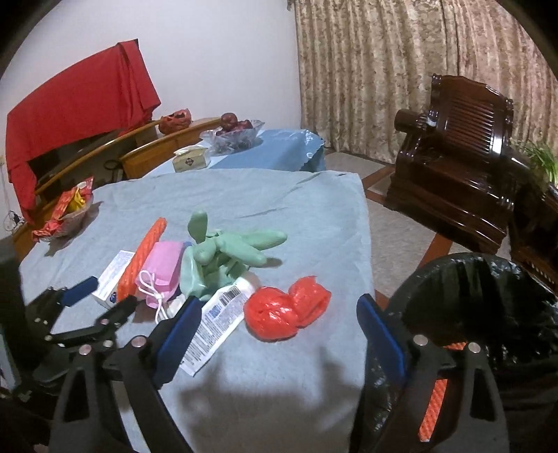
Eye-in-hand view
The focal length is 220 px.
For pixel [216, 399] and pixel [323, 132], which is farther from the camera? Pixel [323, 132]
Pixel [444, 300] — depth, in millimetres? 213 mm
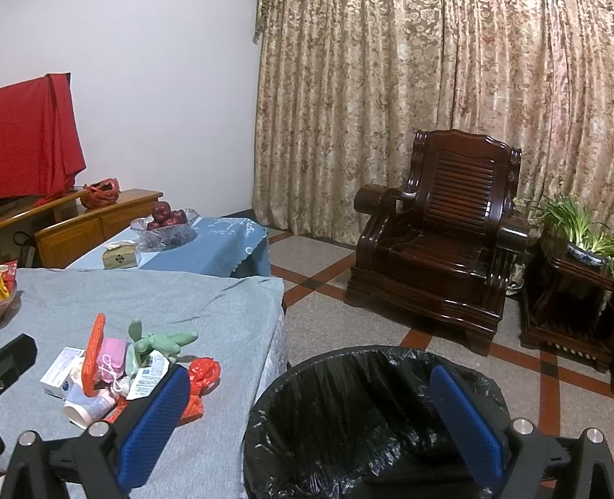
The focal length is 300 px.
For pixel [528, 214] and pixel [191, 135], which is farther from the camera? Pixel [191, 135]
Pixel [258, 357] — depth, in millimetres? 438 mm
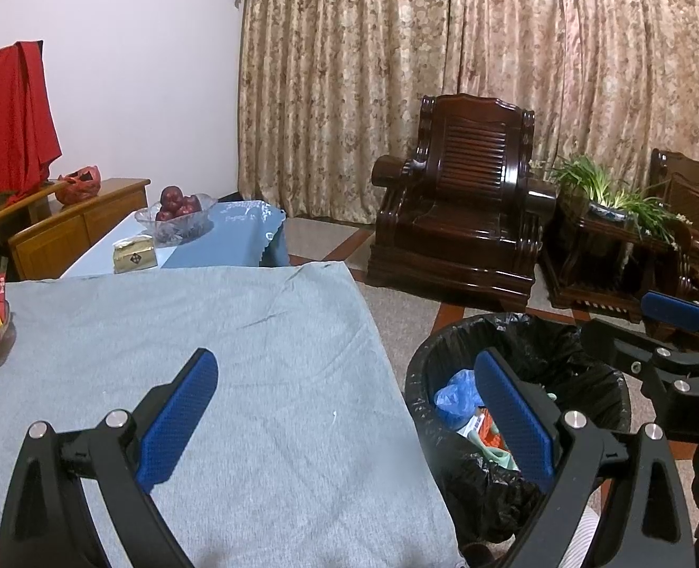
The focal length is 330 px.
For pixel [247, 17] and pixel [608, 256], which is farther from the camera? Pixel [247, 17]
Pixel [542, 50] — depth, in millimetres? 1350 mm
